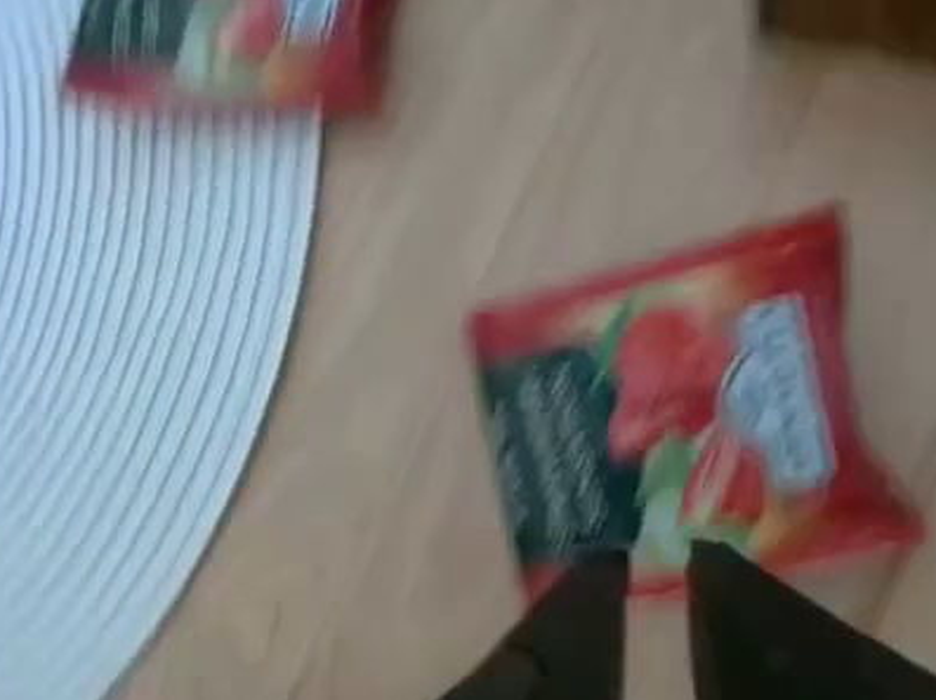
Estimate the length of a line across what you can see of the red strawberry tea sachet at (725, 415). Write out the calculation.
Physical span ≈ 6.8 cm
Edges: (498, 477), (851, 381)
Span in pixels = √((851 − 498)² + (477 − 381)²) = 366 px
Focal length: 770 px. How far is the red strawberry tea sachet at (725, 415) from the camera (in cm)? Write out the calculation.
Distance = focal length × physical span / span in pixels = 770 × 6.8 / 366 = 14.3 cm
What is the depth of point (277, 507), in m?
0.165
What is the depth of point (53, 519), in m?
0.175
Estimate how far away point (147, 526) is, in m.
0.170
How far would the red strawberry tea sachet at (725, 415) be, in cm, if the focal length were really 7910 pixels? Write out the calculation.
Distance = focal length × physical span / span in pixels = 7910 × 6.8 / 366 = 147.0 cm
